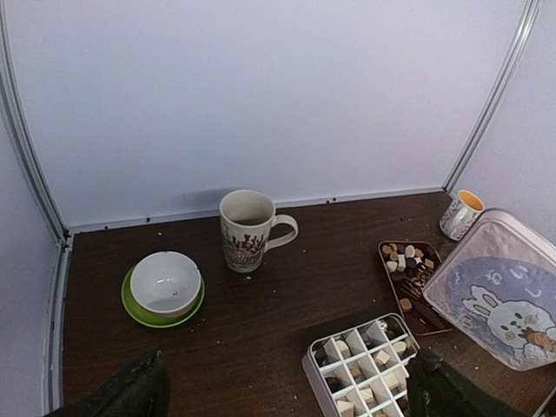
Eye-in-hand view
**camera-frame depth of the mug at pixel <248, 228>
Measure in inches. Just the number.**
17.8

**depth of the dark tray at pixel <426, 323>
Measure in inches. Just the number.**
20.5

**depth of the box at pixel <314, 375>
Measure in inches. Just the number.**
15.4

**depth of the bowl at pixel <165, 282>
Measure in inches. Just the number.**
18.7

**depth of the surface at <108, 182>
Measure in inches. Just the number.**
20.7

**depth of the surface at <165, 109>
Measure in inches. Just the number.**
18.8

